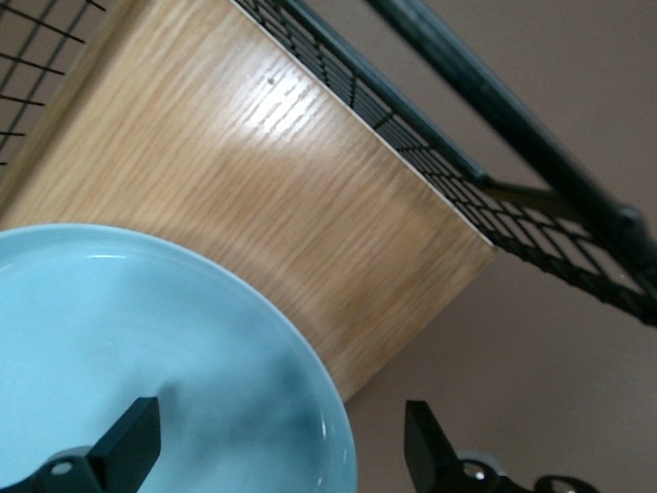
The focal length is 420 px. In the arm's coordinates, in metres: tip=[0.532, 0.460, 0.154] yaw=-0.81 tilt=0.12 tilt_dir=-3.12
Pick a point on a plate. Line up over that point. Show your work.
Plate: at (128, 355)
Going straight down, the gripper lands at: (286, 411)
Offset right in the picture ≈ -0.057 m
Offset up in the picture ≈ 0.025 m
Picture right, in the arm's axes = (cos(yaw), sin(yaw)) = (cos(-0.81), sin(-0.81)) = (0.689, -0.724)
Picture up, in the arm's axes = (-sin(yaw), cos(yaw)) = (0.724, 0.689)
Move = offset right × picture right + offset up × picture up = -0.057 × (0.689, -0.724) + 0.025 × (0.724, 0.689) = (-0.021, 0.058) m
Goal = tip + move = (0.532, 0.460) + (-0.021, 0.058) = (0.511, 0.518) m
Distance to move = √((-0.021)² + 0.058²) = 0.062 m
Lined up before the move (within 0.02 m)? 0.062 ≥ 0.02, so no
